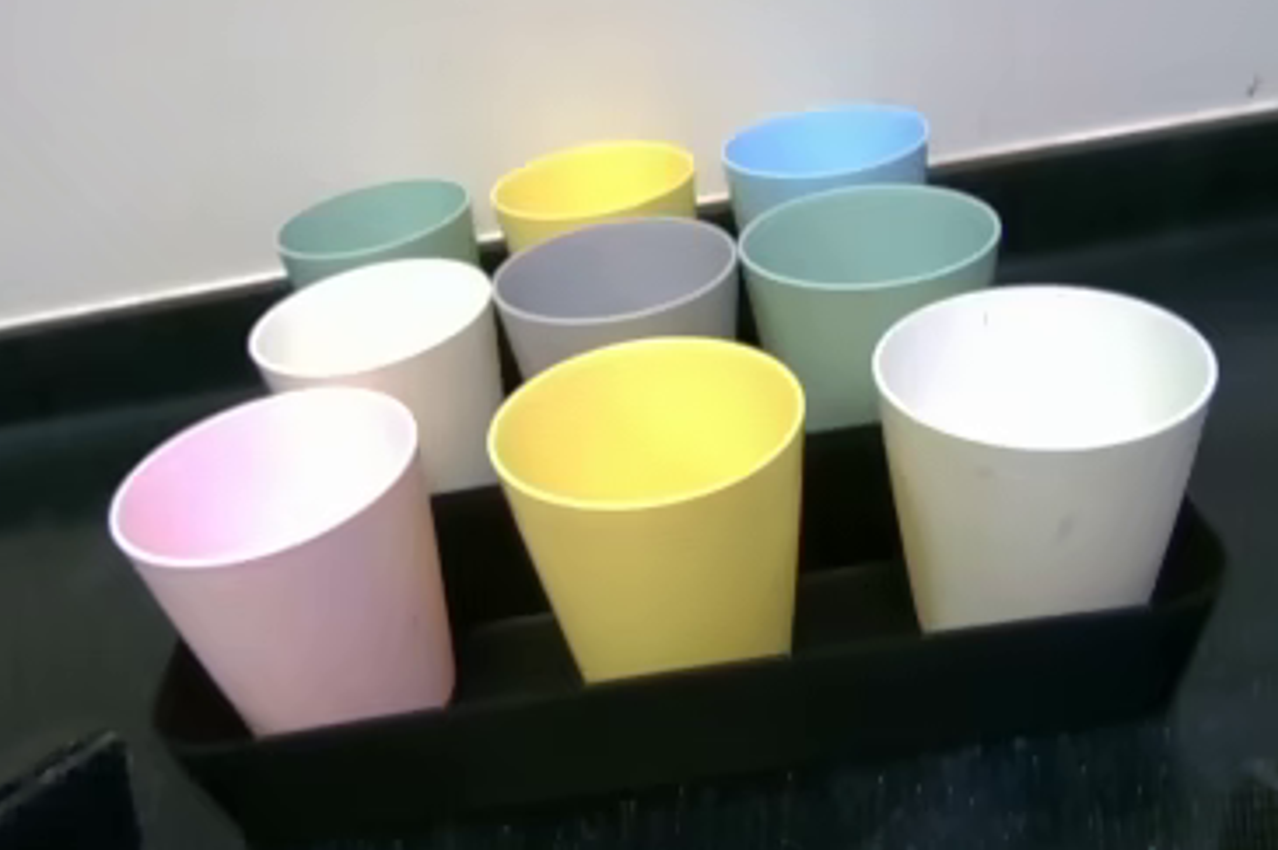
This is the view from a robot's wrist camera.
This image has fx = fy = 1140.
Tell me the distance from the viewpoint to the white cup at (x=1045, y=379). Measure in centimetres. Roughly 30.0 centimetres from the viewpoint.
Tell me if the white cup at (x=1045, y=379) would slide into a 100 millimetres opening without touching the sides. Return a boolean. True
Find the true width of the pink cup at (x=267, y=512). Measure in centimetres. 6.8 centimetres wide.
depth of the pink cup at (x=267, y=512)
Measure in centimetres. 31.8 centimetres.
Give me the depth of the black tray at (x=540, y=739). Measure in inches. The black tray at (x=540, y=739) sits about 10.9 inches away.
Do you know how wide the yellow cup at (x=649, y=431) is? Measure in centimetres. About 6.7 centimetres across.
